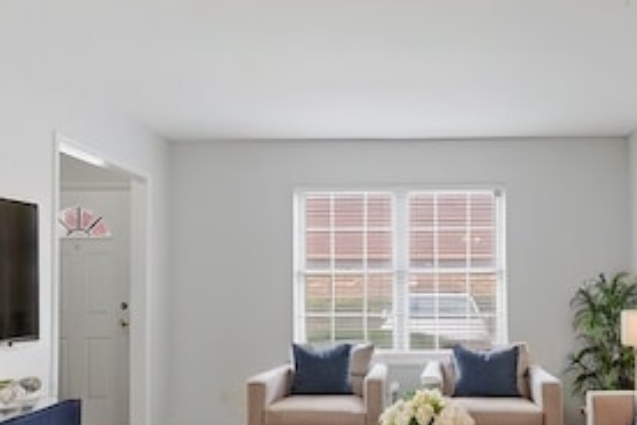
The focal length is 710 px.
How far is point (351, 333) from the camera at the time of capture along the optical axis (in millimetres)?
6230

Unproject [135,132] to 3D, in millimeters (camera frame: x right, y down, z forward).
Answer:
(-1361, -584, 5775)

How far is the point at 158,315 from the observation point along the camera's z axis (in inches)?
240

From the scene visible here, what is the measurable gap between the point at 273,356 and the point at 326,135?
6.43 feet

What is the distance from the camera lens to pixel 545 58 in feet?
13.3

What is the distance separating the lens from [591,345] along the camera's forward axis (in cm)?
564

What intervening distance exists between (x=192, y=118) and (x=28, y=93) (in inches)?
56.6

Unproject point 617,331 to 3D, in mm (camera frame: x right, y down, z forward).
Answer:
(2429, 961, 5420)

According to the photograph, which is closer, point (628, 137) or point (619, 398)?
point (619, 398)

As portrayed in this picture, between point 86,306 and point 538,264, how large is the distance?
399cm

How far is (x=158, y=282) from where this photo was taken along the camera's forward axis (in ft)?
20.1

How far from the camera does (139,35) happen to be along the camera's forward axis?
3953 millimetres

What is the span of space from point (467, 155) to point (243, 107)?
2.02 meters

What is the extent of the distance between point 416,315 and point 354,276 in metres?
0.65

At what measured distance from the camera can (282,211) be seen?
6.32 m

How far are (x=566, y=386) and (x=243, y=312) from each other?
9.38 ft

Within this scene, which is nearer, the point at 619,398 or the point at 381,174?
the point at 619,398

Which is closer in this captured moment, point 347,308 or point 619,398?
point 619,398

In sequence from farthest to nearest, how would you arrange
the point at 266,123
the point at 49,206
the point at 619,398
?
the point at 266,123 > the point at 49,206 > the point at 619,398

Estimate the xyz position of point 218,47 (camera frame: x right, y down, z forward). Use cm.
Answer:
(-51, -88, 406)

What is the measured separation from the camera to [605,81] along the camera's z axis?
444 centimetres

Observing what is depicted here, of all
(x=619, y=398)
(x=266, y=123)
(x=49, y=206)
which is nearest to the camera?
(x=619, y=398)

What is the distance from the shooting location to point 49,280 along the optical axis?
450 cm
